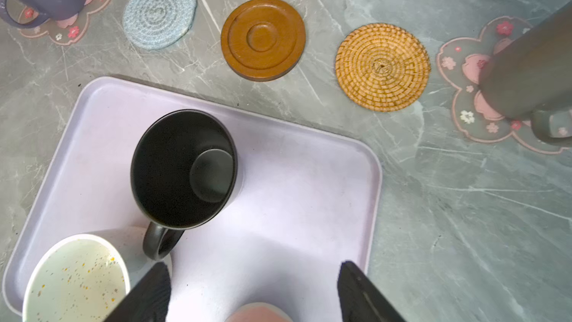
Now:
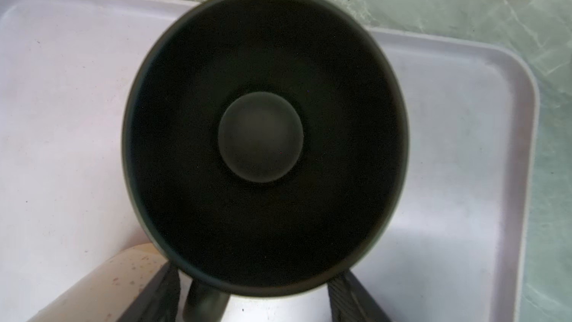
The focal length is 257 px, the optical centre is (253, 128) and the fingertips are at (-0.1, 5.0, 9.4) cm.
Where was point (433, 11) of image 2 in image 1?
[329, 115]
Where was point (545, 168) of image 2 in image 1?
[395, 224]
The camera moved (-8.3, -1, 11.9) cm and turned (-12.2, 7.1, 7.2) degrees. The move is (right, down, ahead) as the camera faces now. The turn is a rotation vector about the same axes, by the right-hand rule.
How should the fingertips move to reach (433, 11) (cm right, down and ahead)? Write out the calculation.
Same point in image 1: (329, 115)
Lens distortion: small
Corrected for the turn = (329, 115) rotated by (12.2, -7.1, -7.2) degrees = (292, 52)
Shift in x = 292 − 433 = -141 px
Pixels from centre = 292 − 253 = 39 px
Depth = (focal length × move right − pixels from centre × move ahead) / shift = (257 × (-8.3) − 39 × 11.9) / (-141) = (-2133.1 − 464.1) / (-141) = -2597.2 / (-141) = 18.4 cm
Right of the camera ≈ 12.9 cm
Down from the camera ≈ -7.8 cm
Offset = (right, down, depth) − fingertips = (12.9, -7.8, 18.4) − (-0.1, 5.0, 9.4) = (13.0, -12.8, 9.0) cm
Would the fingertips close on that exact spot? no
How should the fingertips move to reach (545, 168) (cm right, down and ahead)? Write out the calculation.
Same point in image 1: (395, 224)
Lens distortion: small
Corrected for the turn = (395, 224) rotated by (12.2, -7.1, -7.2) degrees = (357, 147)
Shift in x = 357 − 545 = -188 px
Pixels from centre = 357 − 253 = 104 px
Depth = (focal length × move right − pixels from centre × move ahead) / shift = (257 × (-8.3) − 104 × 11.9) / (-188) = (-2133.1 − 1237.6) / (-188) = -3370.7 / (-188) = 17.9 cm
Right of the camera ≈ 20.4 cm
Down from the camera ≈ 2.6 cm
Offset = (right, down, depth) − fingertips = (20.4, 2.6, 17.9) − (-0.1, 5.0, 9.4) = (20.5, -2.4, 8.5) cm
Would the fingertips close on that exact spot? no
